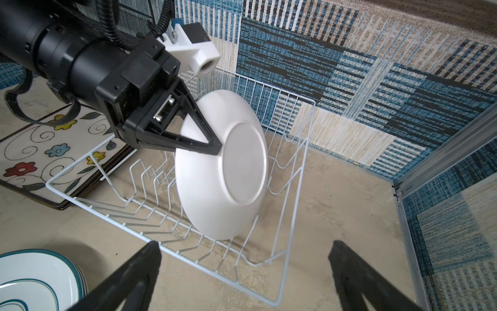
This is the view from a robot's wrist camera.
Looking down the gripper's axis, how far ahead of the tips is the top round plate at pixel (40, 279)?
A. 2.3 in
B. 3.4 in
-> B
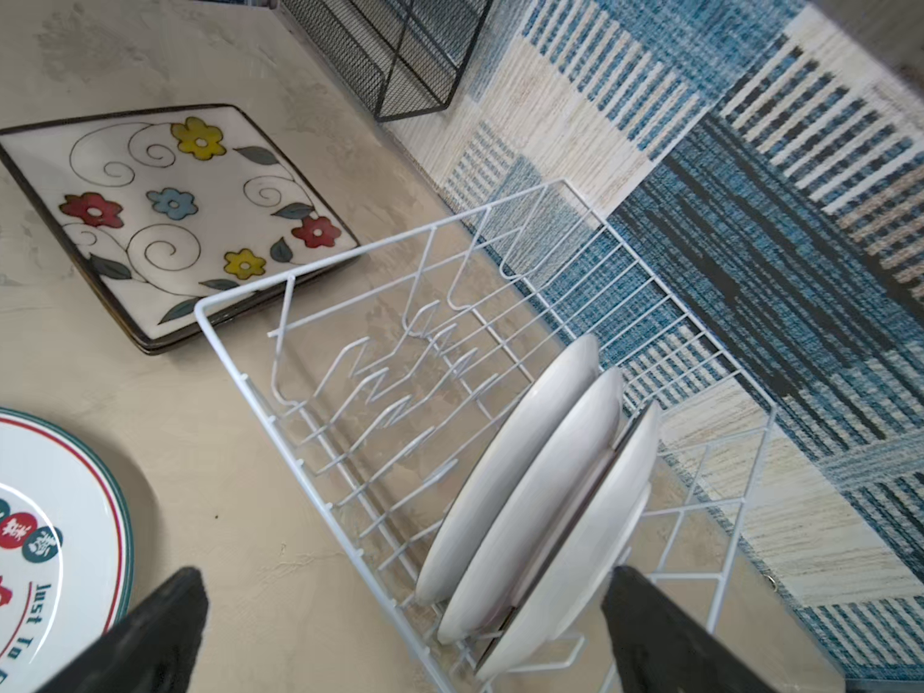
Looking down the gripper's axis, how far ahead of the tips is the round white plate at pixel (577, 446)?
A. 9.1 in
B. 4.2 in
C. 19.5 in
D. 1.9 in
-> B
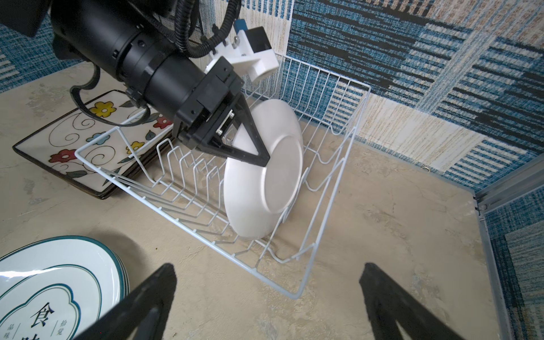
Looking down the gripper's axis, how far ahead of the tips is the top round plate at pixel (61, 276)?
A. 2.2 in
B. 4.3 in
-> B
